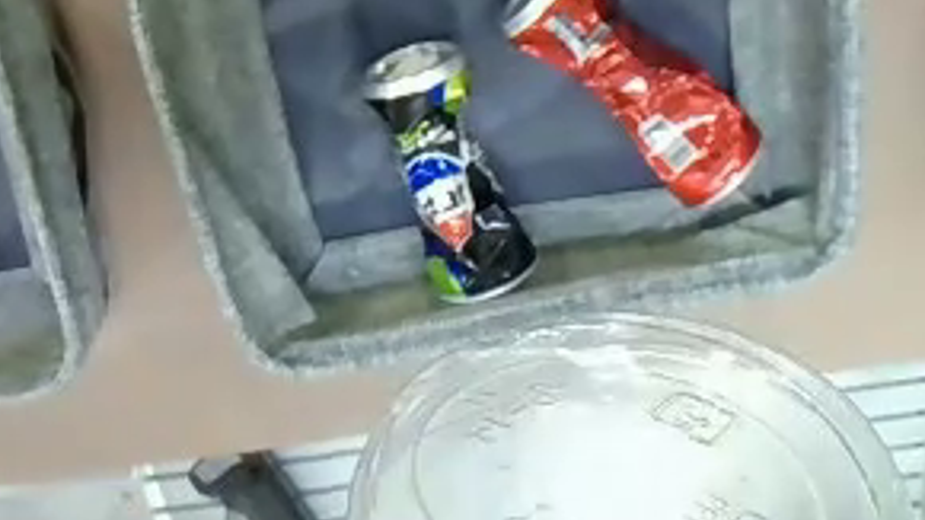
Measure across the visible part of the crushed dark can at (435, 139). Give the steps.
Real span ≈ 12.0 cm
Edge pixels: (401, 46), (493, 295)
Apparent span = √((493 − 401)² + (295 − 46)²) = 265 px
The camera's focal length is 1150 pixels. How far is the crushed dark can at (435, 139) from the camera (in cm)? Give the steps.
Distance = focal length × real span ÷ apparent span = 1150 × 12.0 ÷ 265 = 52.1 cm
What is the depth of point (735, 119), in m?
0.50
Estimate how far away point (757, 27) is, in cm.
51.7
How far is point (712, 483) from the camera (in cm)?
10.6
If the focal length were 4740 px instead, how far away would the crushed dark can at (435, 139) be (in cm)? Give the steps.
Distance = focal length × real span ÷ apparent span = 4740 × 12.0 ÷ 265 = 214.6 cm
